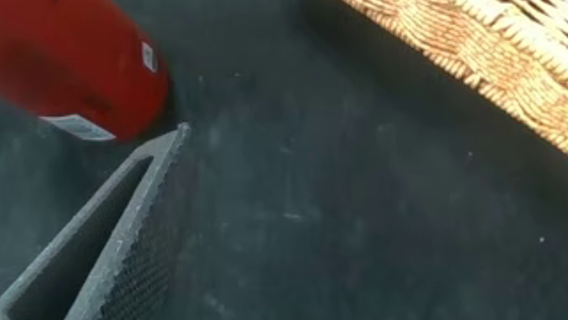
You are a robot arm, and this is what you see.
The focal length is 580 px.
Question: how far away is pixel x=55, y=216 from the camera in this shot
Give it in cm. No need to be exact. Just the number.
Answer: 27

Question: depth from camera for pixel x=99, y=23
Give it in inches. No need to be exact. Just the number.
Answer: 9

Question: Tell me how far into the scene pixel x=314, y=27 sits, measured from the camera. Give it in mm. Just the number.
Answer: 271

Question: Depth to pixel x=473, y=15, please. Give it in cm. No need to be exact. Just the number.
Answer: 19

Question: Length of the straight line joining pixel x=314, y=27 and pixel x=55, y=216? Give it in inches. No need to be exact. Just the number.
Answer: 6

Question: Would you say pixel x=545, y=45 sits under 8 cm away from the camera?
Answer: no

